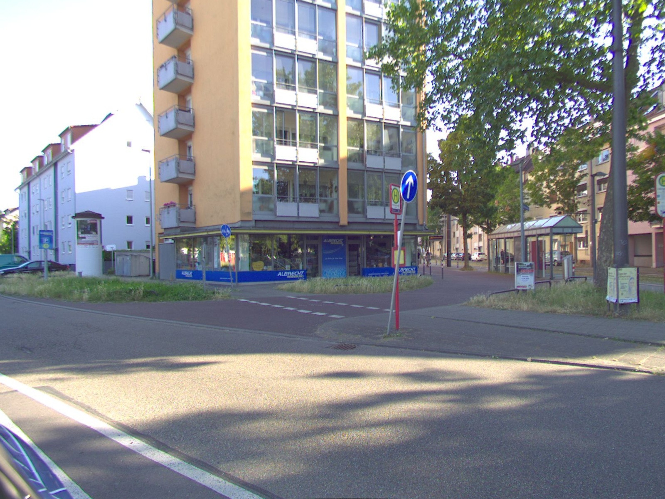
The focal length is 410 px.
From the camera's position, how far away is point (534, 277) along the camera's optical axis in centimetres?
1351

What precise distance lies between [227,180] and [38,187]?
4975 centimetres

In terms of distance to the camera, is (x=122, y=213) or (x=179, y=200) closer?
(x=179, y=200)

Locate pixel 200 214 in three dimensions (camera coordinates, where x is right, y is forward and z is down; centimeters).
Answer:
(-748, 2408, -194)

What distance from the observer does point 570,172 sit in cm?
4696

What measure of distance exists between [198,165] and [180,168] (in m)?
0.96

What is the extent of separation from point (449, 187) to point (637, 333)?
23943 mm

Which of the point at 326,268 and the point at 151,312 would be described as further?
the point at 326,268

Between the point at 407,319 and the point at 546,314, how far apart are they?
3692 millimetres

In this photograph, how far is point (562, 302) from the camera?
1170 cm

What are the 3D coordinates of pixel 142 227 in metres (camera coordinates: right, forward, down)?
(-21.41, 47.96, -2.43)

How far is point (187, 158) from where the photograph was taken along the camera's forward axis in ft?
87.6

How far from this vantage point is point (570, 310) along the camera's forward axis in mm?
10901

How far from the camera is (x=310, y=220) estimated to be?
69.9ft

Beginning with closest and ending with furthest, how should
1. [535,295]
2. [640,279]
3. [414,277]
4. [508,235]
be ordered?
[640,279] → [535,295] → [414,277] → [508,235]

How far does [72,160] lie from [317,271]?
33546 mm

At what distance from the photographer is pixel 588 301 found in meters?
11.4

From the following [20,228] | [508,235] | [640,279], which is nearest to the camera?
[640,279]

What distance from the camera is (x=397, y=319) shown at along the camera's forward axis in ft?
34.5

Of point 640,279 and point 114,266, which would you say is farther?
point 114,266

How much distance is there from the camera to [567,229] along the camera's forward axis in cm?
1983

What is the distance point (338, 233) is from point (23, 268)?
2597 cm

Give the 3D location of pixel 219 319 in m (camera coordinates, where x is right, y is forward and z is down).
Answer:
(-2.97, 11.16, 1.80)
